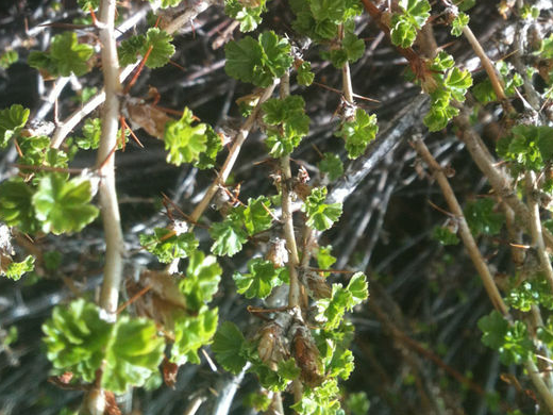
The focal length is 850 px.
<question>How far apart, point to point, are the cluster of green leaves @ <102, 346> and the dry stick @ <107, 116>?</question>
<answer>About 7.6 cm apart.</answer>
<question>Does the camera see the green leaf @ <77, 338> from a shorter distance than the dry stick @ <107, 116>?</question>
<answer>yes</answer>
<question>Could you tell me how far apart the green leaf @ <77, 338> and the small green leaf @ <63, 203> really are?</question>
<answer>Roughly 3.8 cm.</answer>
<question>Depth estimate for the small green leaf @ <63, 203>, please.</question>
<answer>The small green leaf @ <63, 203> sits about 23.8 cm away.</answer>
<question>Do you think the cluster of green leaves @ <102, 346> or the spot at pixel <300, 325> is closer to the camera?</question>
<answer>The cluster of green leaves @ <102, 346>, I think.</answer>
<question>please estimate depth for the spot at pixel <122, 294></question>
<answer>Depth: 25.2 cm.</answer>
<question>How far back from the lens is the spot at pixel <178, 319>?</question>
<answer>23.6 cm.</answer>
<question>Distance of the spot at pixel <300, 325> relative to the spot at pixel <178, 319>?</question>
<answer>Roughly 6.4 cm in a straight line.</answer>
